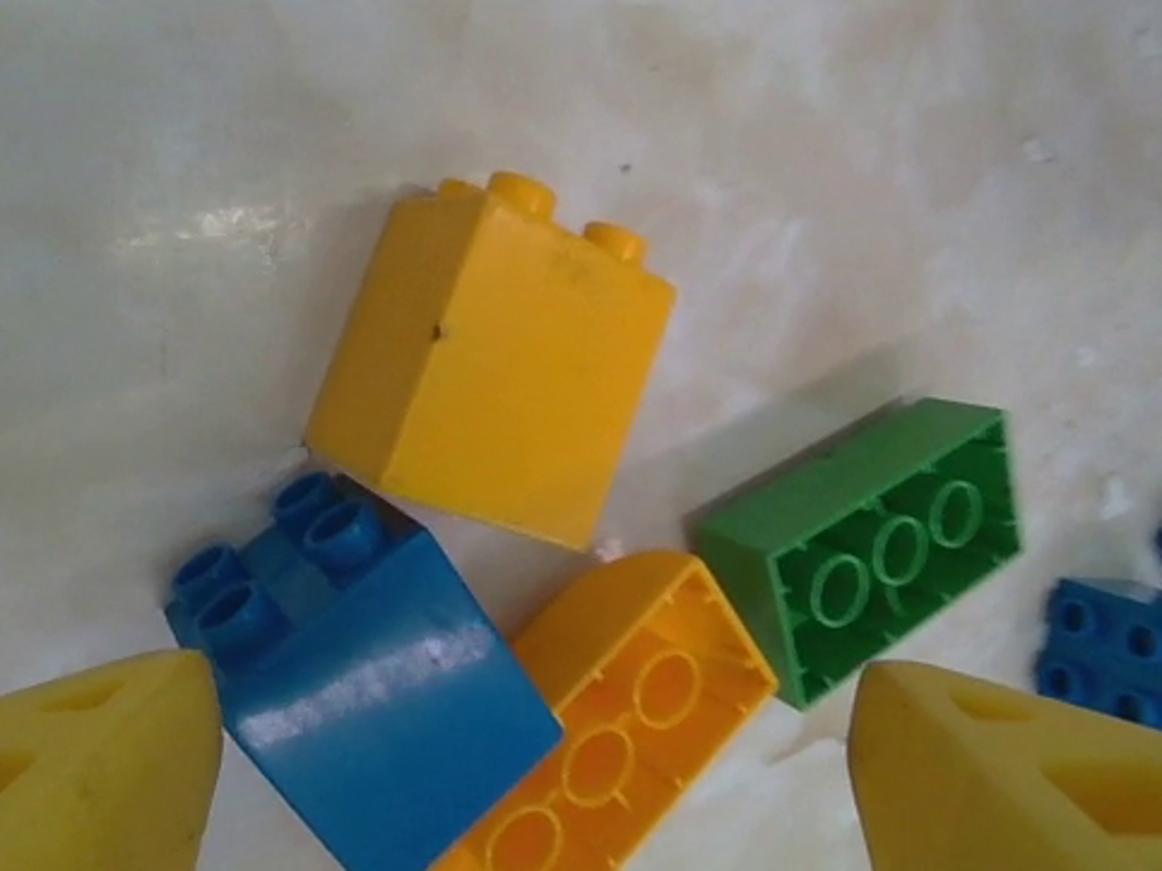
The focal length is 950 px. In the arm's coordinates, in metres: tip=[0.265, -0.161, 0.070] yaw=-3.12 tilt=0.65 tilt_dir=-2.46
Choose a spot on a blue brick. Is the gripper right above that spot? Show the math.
Blue brick: pixel (376, 701)
Spot straight below the gripper: (428, 624)
Gap right in the image ≈ -0.006 m
Gap up in the image ≈ -0.009 m
Image right, in the arm's axes = (cos(yaw), sin(yaw)) = (cos(-3.12), sin(-3.12)) = (-1.000, -0.022)
Image up, in the arm's axes = (-sin(yaw), cos(yaw)) = (0.022, -1.000)
Move = gap right · image right + gap up · image up = -0.006 · (-1.000, -0.022) + (-0.009) · (0.022, -1.000) = (0.006, 0.009) m
Goal = tip + move = (0.265, -0.161) + (0.006, 0.009) = (0.271, -0.152) m
Distance to move = √(0.006² + 0.009²) = 0.011 m
Lined up (within 0.02 m)? 0.011 < 0.02, so yes
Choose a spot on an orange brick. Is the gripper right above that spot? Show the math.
Orange brick: pixel (617, 735)
Spot straight below the gripper: (428, 624)
Gap right in the image ≈ 0.037 m
Gap up in the image ≈ -0.028 m
Image right, in the arm's axes = (cos(yaw), sin(yaw)) = (cos(-3.12), sin(-3.12)) = (-1.000, -0.022)
Image up, in the arm's axes = (-sin(yaw), cos(yaw)) = (0.022, -1.000)
Move = gap right · image right + gap up · image up = 0.037 · (-1.000, -0.022) + (-0.028) · (0.022, -1.000) = (-0.038, 0.027) m
Goal = tip + move = (0.265, -0.161) + (-0.038, 0.027) = (0.227, -0.134) m
Distance to move = √((-0.038)² + 0.027²) = 0.047 m
Lined up (within 0.02 m)? 0.047 ≥ 0.02, so no
